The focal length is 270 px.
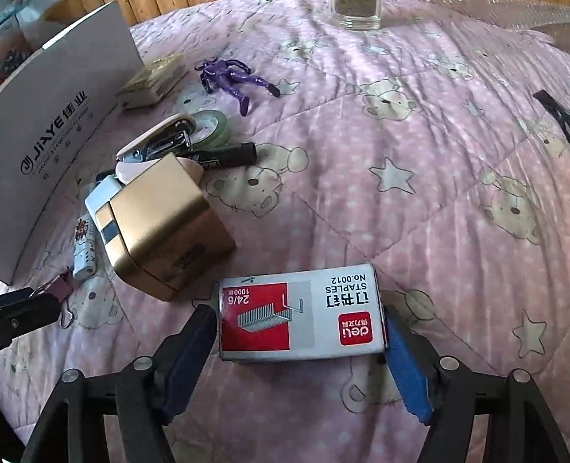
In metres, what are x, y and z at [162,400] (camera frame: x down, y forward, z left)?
(0.047, 0.061, 0.035)

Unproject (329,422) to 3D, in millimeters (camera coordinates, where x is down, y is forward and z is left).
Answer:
(83, 96, -18)

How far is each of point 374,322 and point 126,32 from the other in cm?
37.5

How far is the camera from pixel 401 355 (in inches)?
3.21

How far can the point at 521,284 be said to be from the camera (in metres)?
0.109

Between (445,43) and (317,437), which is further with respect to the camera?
(445,43)

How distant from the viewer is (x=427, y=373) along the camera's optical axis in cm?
6.5

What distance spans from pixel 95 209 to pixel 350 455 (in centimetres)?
20.2

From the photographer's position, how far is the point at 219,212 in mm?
156

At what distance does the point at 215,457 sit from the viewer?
0.092m

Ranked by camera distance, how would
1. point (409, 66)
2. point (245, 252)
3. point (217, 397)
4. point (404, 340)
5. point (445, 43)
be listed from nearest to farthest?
1. point (404, 340)
2. point (217, 397)
3. point (245, 252)
4. point (409, 66)
5. point (445, 43)

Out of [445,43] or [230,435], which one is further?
[445,43]

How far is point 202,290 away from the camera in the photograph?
0.134 meters

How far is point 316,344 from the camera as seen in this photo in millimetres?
99

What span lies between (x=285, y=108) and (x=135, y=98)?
0.520 feet

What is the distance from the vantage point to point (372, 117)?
18.0 cm

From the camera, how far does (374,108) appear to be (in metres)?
0.185

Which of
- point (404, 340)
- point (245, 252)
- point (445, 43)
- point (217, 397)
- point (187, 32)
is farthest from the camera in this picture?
point (187, 32)

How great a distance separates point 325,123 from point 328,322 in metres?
0.138

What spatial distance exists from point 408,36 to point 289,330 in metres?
0.362

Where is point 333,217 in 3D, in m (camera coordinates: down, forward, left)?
(-0.008, 0.145, -0.026)

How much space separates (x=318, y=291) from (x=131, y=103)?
0.861ft

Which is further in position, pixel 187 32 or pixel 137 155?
pixel 187 32
